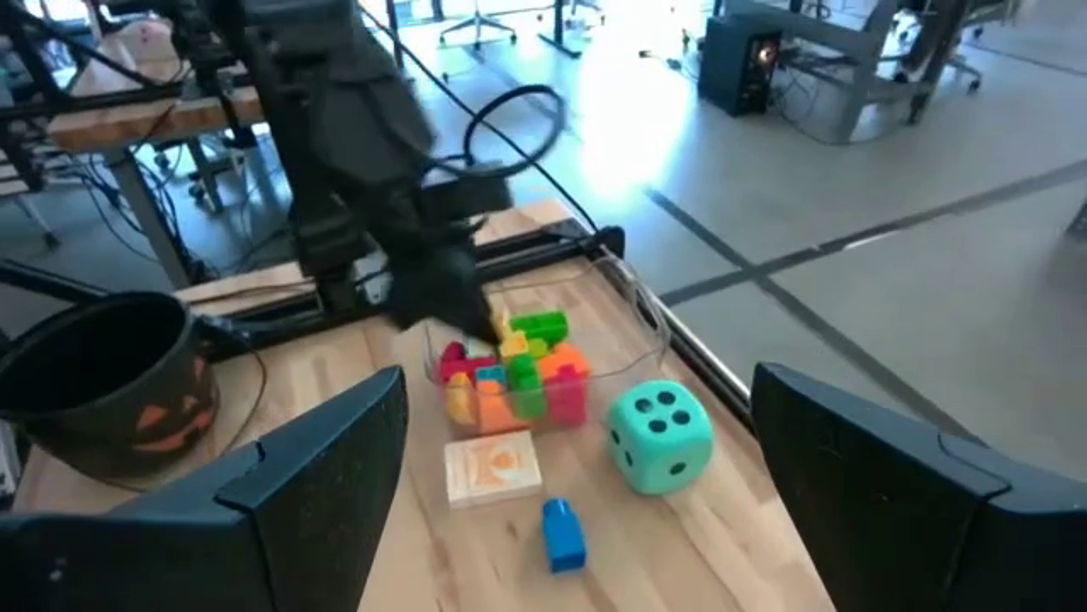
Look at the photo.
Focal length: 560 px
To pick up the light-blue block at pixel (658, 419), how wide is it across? 4.0 inches.
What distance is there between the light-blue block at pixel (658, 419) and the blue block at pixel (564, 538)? 5.4 inches.
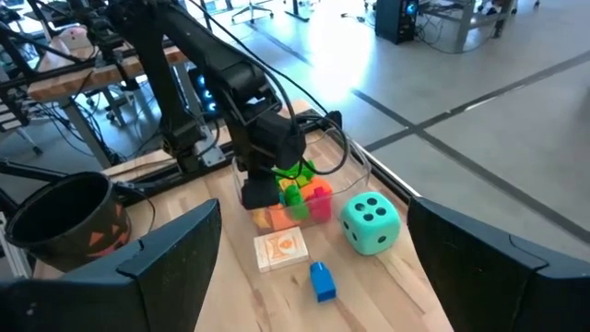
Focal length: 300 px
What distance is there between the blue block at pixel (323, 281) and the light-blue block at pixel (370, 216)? 5.3 inches.
